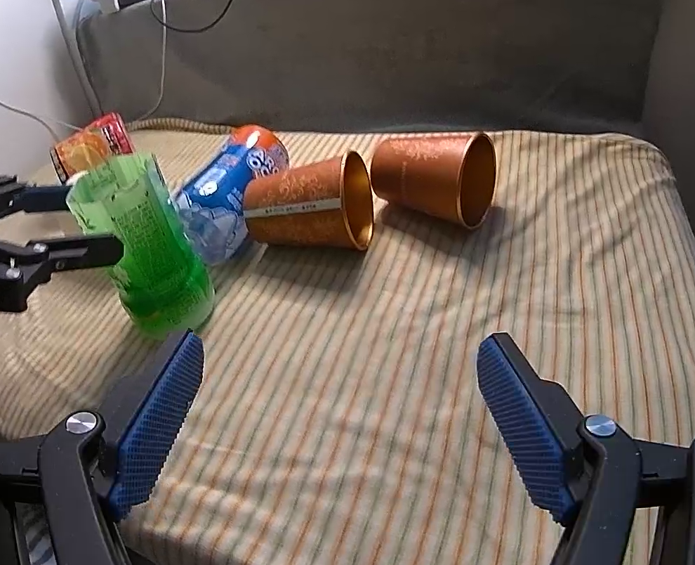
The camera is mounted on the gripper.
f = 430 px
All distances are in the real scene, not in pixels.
distance from point (375,450) to point (668,275): 232 mm.
point (396,339) → point (552,178) length: 209 mm.
point (352,275) z-depth: 310 mm.
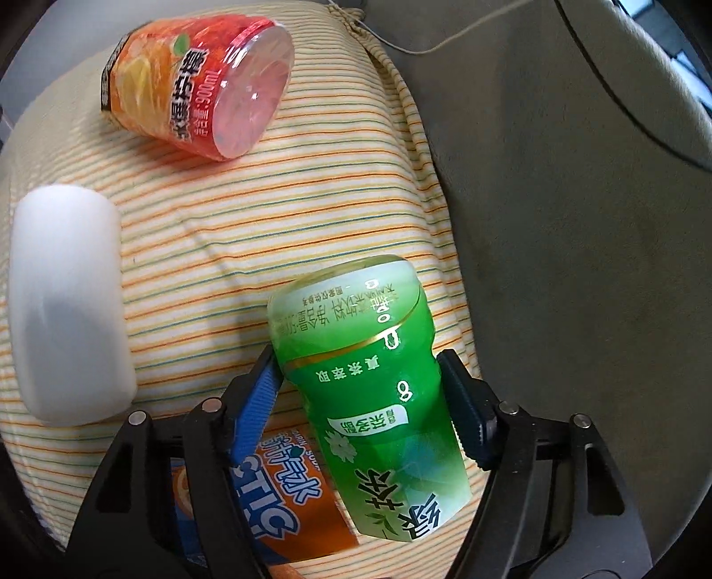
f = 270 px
distance from point (540,335) to point (219,343): 202 mm.
point (343,161) → point (124,225) length: 146 mm.
point (219,343) z-depth: 127 mm.
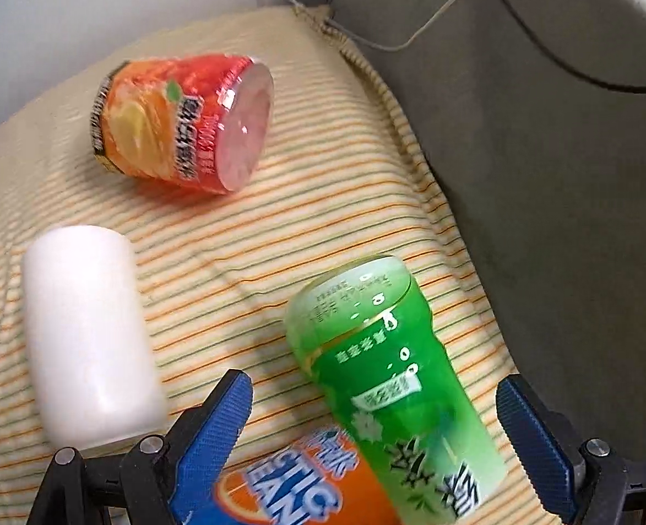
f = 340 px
distance from point (267,153) to point (291,265): 88 mm.
point (483,288) → point (508,276) length: 21 mm.
point (462,104) z-depth: 208 mm.
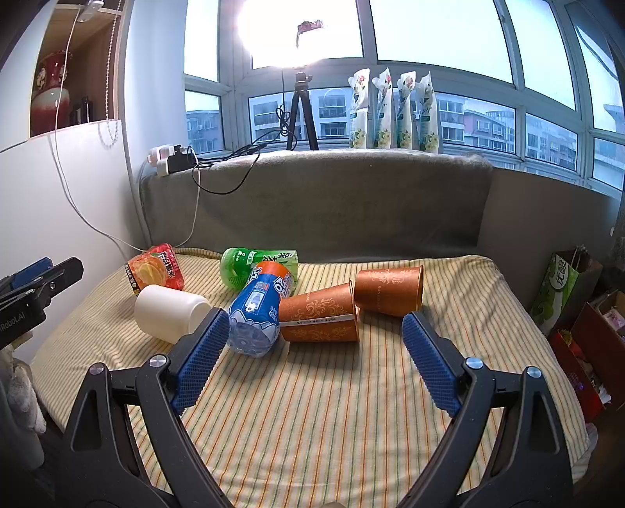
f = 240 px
distance from point (447,253) to point (490,343): 263 mm.
point (139,101) → point (329,147) length: 909 mm.
point (490,343) z-depth: 220 mm.
